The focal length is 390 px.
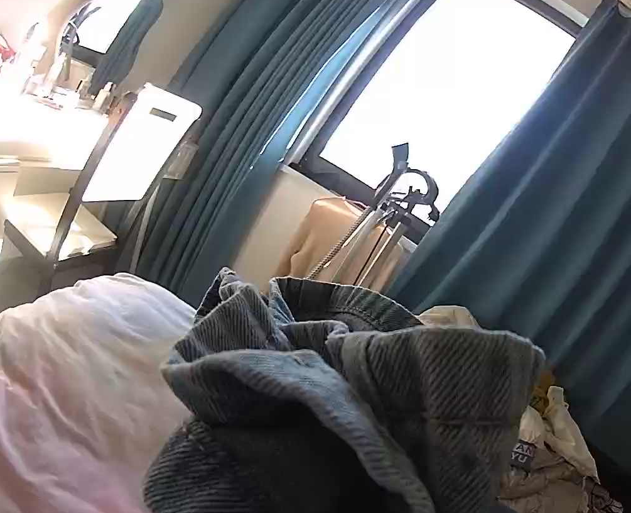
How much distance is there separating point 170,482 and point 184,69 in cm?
186.5

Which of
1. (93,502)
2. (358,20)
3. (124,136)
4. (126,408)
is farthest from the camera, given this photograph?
(358,20)

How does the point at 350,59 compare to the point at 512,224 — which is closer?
the point at 512,224

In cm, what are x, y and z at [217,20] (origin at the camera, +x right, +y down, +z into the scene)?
(-48.4, -111.7, 151.8)

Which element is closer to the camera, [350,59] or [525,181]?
[525,181]

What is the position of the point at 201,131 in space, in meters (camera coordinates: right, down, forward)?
(-0.504, -0.559, 1.577)

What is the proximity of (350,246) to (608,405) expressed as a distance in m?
1.257

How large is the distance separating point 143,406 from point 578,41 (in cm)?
186.1

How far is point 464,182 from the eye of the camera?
1372mm

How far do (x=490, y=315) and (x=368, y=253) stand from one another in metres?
0.549

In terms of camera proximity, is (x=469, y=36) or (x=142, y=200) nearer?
(x=142, y=200)

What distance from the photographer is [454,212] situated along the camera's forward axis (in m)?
1.347

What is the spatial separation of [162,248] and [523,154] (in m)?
1.544

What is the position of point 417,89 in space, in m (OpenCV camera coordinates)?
(0.411, -0.746, 1.535)

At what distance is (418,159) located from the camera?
154.3 centimetres

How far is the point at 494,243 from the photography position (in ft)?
4.310

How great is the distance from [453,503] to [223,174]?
160.7 centimetres

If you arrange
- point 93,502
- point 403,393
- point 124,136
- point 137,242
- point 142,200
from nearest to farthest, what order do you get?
point 403,393
point 93,502
point 124,136
point 142,200
point 137,242

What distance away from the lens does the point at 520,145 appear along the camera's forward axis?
1287mm

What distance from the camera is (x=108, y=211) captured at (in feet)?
5.236

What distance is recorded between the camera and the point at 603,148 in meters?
1.157

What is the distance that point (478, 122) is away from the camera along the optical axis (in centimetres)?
145.6

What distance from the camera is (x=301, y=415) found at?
0.063 metres
